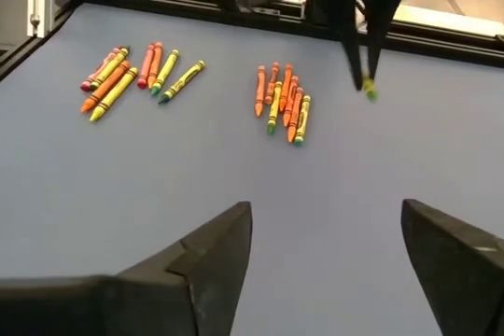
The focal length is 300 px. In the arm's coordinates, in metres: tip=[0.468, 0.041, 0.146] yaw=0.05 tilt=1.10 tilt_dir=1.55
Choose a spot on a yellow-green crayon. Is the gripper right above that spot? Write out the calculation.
Yellow-green crayon: at (129, 76)
Spot straight below the gripper: (284, 326)
Error right in the picture ≈ -0.193 m
Error up in the picture ≈ 0.251 m
Picture right, in the arm's axes = (cos(yaw), sin(yaw)) = (cos(0.05), sin(0.05)) = (0.999, 0.050)
Picture up, in the arm's axes = (-sin(yaw), cos(yaw)) = (-0.050, 0.999)
Move = error right × picture right + error up × picture up = -0.193 × (0.999, 0.050) + 0.251 × (-0.050, 0.999) = (-0.205, 0.241) m
Target = tip + move = (0.468, 0.041) + (-0.205, 0.241) = (0.263, 0.282) m
Distance to move = √((-0.205)² + 0.241²) = 0.316 m
Lined up (within 0.02 m)? 0.316 ≥ 0.02, so no
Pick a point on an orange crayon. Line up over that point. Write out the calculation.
Orange crayon: at (103, 90)
Spot straight below the gripper: (284, 326)
Error right in the picture ≈ -0.210 m
Error up in the picture ≈ 0.222 m
Picture right, in the arm's axes = (cos(yaw), sin(yaw)) = (cos(0.05), sin(0.05)) = (0.999, 0.050)
Picture up, in the arm's axes = (-sin(yaw), cos(yaw)) = (-0.050, 0.999)
Move = error right × picture right + error up × picture up = -0.210 × (0.999, 0.050) + 0.222 × (-0.050, 0.999) = (-0.221, 0.211) m
Target = tip + move = (0.468, 0.041) + (-0.221, 0.211) = (0.247, 0.252) m
Distance to move = √((-0.221)² + 0.211²) = 0.306 m
Already lined up (within 0.02 m)? 0.306 ≥ 0.02, so no
